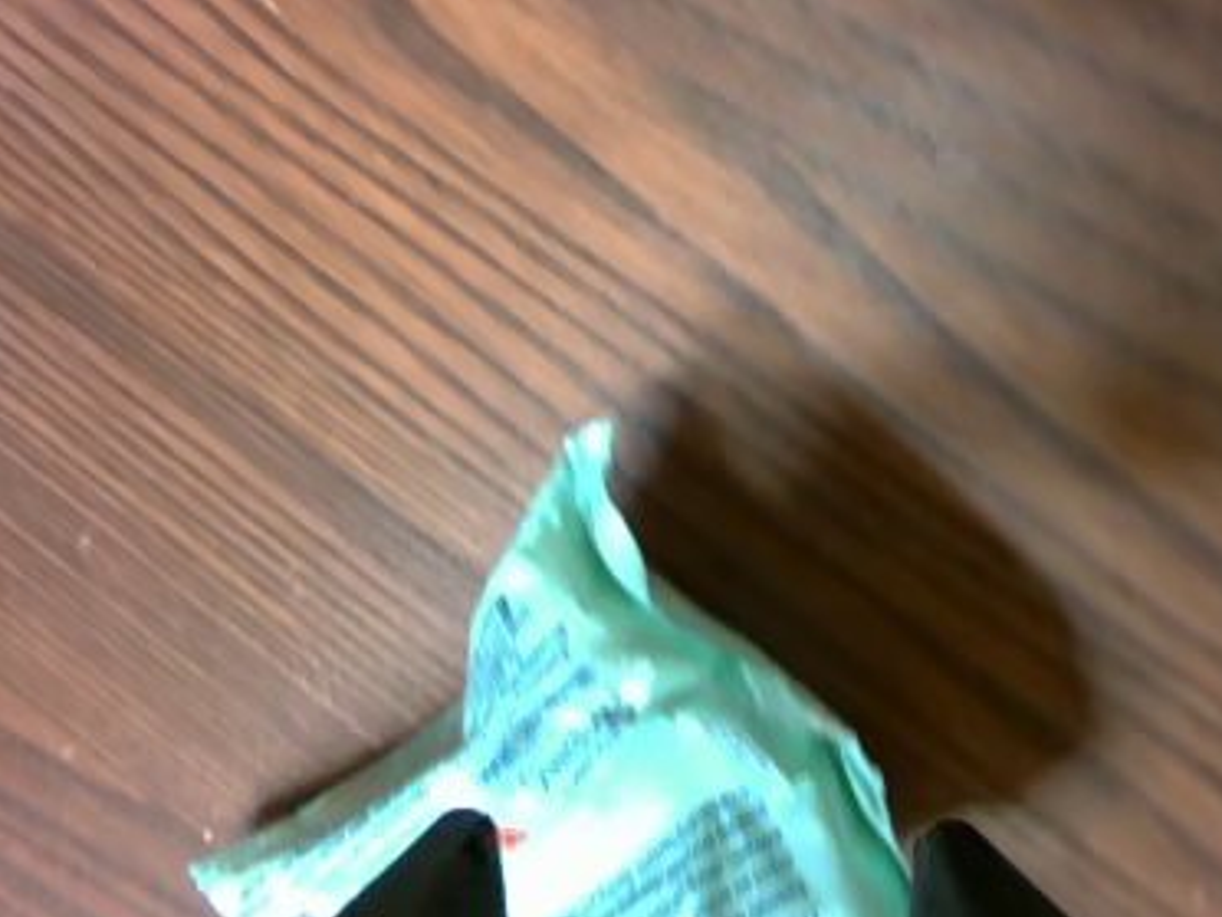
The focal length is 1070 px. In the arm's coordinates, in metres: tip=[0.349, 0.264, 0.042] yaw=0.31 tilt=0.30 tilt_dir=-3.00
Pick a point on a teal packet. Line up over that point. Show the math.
Teal packet: pixel (671, 780)
Where the gripper would land: (791, 697)
Gap right in the picture: about -0.012 m
Gap up in the picture: about -0.010 m
Picture right, in the arm's axes = (cos(yaw), sin(yaw)) = (cos(0.31), sin(0.31)) = (0.952, 0.305)
Picture up, in the arm's axes = (-sin(yaw), cos(yaw)) = (-0.305, 0.952)
Move = gap right * picture right + gap up * picture up = -0.012 * (0.952, 0.305) + (-0.010) * (-0.305, 0.952) = (-0.008, -0.013) m
Target = tip + move = (0.349, 0.264) + (-0.008, -0.013) = (0.341, 0.251) m
Length of the move = sqrt((-0.008)^2 + (-0.013)^2) = 0.015 m
Lined up already (within 0.02 m)? 0.015 < 0.02, so yes
